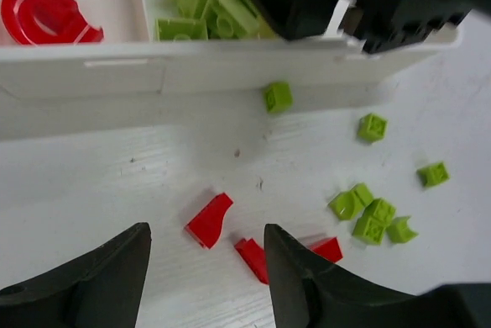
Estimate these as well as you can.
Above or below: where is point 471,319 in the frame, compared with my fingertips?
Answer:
Below.
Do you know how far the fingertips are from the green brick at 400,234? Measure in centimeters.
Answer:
16.7 cm.
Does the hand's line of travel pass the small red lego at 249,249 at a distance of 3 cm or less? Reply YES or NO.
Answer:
NO.
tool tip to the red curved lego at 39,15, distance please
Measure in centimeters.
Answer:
15.8 cm.
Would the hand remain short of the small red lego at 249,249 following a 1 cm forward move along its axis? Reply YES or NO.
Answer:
YES.
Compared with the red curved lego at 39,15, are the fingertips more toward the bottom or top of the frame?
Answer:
Bottom.
